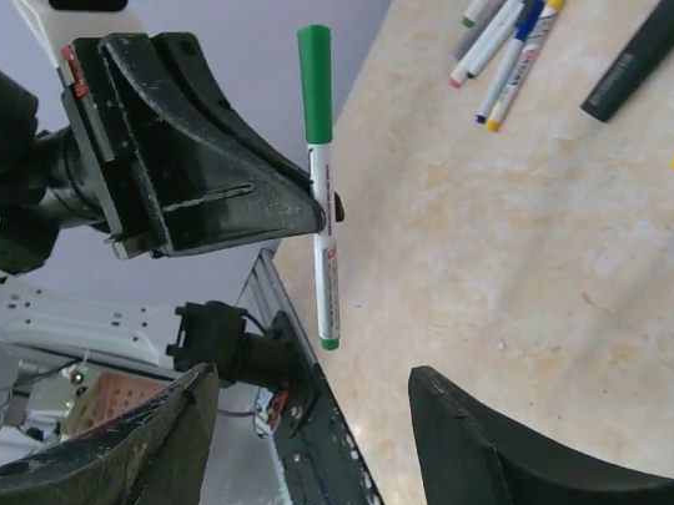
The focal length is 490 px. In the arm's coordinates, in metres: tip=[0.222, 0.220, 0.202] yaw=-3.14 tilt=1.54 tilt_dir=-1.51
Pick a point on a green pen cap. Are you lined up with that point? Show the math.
Green pen cap: at (316, 36)
Spot straight below the gripper: (655, 471)
Offset right in the picture ≈ 0.041 m (measured in the arm's xy plane; from this camera angle, the point appears left of the landing spot)
Offset up in the picture ≈ 0.106 m
Picture right, in the arm's axes = (cos(yaw), sin(yaw)) = (cos(-3.14), sin(-3.14)) = (-1.000, -0.002)
Picture up, in the arm's axes = (-sin(yaw), cos(yaw)) = (0.002, -1.000)
Move = offset right × picture right + offset up × picture up = 0.041 × (-1.000, -0.002) + 0.106 × (0.002, -1.000) = (-0.041, -0.106) m
Goal = tip + move = (0.222, 0.220) + (-0.041, -0.106) = (0.181, 0.114) m
Length of the move = √((-0.041)² + (-0.106)²) = 0.114 m
Lined up (within 0.02 m)? 0.114 ≥ 0.02, so no
